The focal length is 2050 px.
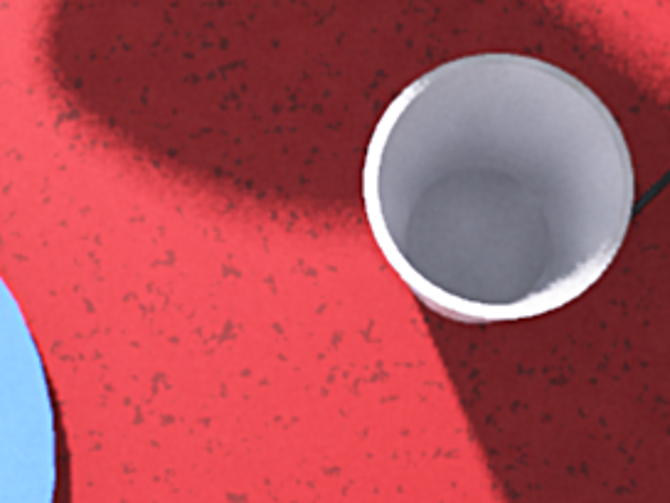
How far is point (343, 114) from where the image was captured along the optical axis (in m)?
0.715

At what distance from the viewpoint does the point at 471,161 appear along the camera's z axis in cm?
70.0

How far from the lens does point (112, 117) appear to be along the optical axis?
71.5cm

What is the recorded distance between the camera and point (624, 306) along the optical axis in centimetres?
70.4

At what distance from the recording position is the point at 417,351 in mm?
701
